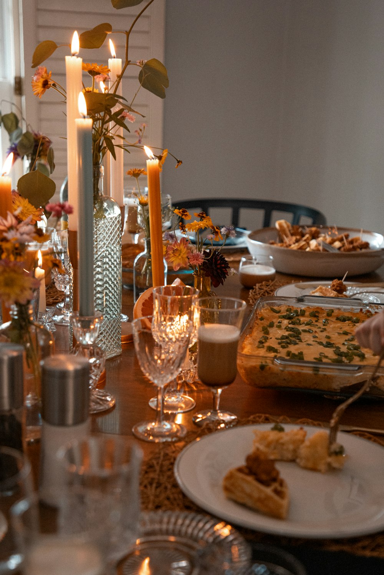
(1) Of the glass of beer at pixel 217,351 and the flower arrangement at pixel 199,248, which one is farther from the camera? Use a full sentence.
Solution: Given the flower arrangement at pixel 199,248 and the glass of beer at pixel 217,351, the farther one from the lens is the flower arrangement.
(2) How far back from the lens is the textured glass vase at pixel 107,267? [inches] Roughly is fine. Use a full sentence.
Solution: The distance from the camera to the textured glass vase at pixel 107,267 is 50 in.
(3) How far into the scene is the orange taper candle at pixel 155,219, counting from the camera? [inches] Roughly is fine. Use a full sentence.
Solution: The camera is separated from the orange taper candle at pixel 155,219 by 49 in.
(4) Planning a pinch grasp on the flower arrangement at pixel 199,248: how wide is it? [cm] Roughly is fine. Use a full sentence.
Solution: Width-wise, the flower arrangement at pixel 199,248 comes in at 13 cm.
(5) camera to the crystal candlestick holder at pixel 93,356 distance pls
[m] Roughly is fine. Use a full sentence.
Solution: In camera coordinates, the crystal candlestick holder at pixel 93,356 has a depth of 1.15 m.
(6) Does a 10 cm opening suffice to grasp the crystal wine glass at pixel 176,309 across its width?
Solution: Yes
